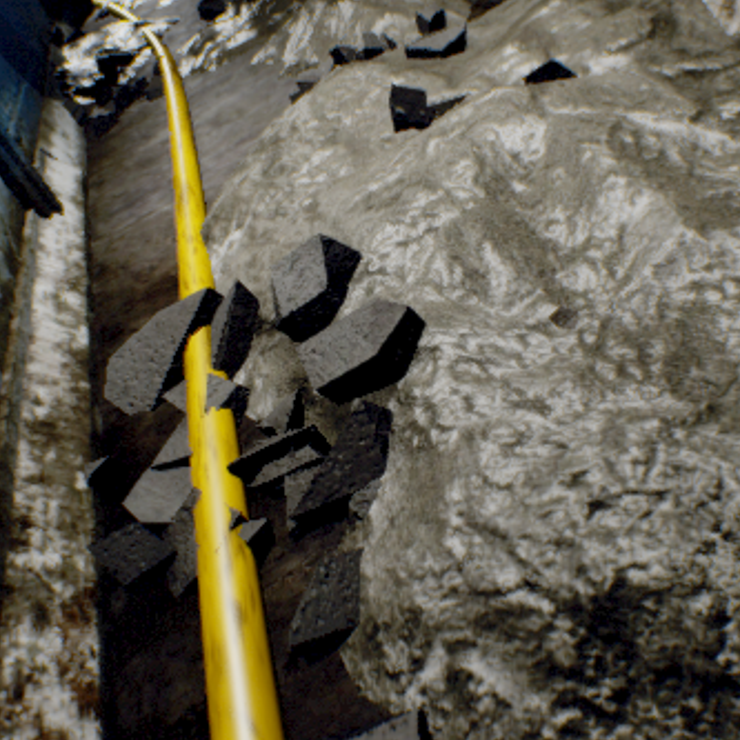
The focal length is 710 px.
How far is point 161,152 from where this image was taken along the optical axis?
2.54 metres

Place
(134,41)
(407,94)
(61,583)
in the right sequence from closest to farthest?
(61,583), (407,94), (134,41)

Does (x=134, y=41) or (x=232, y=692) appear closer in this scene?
(x=232, y=692)

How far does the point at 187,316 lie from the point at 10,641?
687 millimetres

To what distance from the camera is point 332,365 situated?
3.56ft

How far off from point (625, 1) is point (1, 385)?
157 cm

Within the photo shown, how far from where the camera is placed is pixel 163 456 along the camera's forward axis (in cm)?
117

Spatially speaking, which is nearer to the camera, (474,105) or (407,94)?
(474,105)

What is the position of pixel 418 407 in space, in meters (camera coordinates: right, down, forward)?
(0.07, 0.05, 0.99)

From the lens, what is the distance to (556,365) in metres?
1.01

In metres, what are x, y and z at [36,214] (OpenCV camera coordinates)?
(-0.97, -0.45, 2.05)

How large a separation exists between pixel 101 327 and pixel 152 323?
0.33 m

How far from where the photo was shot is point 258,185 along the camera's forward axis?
69.0 inches

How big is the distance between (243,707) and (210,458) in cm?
41

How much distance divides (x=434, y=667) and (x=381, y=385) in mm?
432

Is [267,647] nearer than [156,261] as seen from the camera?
Yes

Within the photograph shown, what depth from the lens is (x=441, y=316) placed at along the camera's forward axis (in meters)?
1.12

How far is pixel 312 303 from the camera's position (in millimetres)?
1229

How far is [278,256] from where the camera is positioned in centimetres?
151

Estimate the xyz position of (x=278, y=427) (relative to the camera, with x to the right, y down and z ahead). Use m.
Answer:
(-0.15, 0.09, 1.13)

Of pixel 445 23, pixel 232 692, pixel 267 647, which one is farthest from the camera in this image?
pixel 445 23

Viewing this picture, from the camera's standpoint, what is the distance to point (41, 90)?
10.7 feet

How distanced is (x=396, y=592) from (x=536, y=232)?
679 mm
